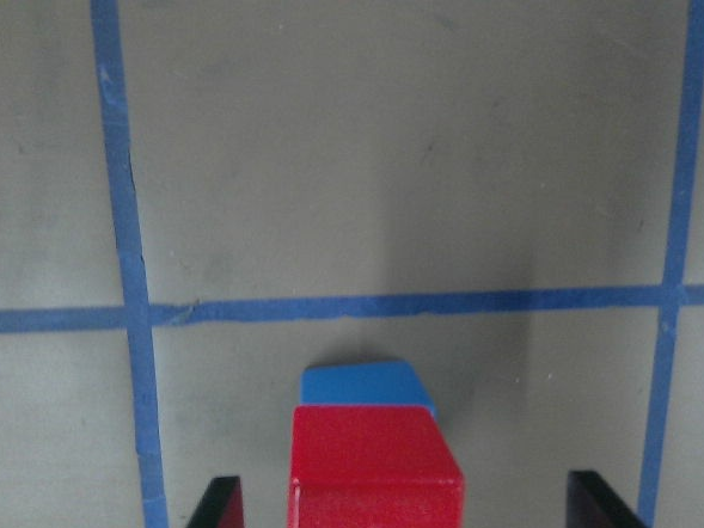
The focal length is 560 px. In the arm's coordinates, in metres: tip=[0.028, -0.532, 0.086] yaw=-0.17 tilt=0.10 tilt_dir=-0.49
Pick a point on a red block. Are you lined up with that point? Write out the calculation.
Red block: at (377, 478)
Spot straight below the gripper: (400, 486)
Gap right in the image: about -0.007 m
Gap up in the image: about 0.008 m
Image right, in the arm's axes = (cos(yaw), sin(yaw)) = (cos(-0.17), sin(-0.17)) = (0.986, -0.169)
Image up, in the arm's axes = (-sin(yaw), cos(yaw)) = (0.169, 0.986)
Move = gap right * image right + gap up * image up = -0.007 * (0.986, -0.169) + 0.008 * (0.169, 0.986) = (-0.006, 0.009) m
Goal = tip + move = (0.028, -0.532) + (-0.006, 0.009) = (0.022, -0.523) m
Distance to move = sqrt((-0.006)^2 + 0.009^2) = 0.011 m
Lined up (within 0.02 m)? 0.011 < 0.02, so yes
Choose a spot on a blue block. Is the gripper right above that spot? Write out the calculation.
Blue block: at (377, 382)
Spot straight below the gripper: (400, 486)
Gap right in the image: about 0.002 m
Gap up in the image: about 0.011 m
Image right, in the arm's axes = (cos(yaw), sin(yaw)) = (cos(-0.17), sin(-0.17)) = (0.986, -0.169)
Image up, in the arm's axes = (-sin(yaw), cos(yaw)) = (0.169, 0.986)
Move = gap right * image right + gap up * image up = 0.002 * (0.986, -0.169) + 0.011 * (0.169, 0.986) = (0.004, 0.011) m
Goal = tip + move = (0.028, -0.532) + (0.004, 0.011) = (0.032, -0.521) m
Distance to move = sqrt(0.004^2 + 0.011^2) = 0.012 m
Lined up (within 0.02 m)? 0.012 < 0.02, so yes
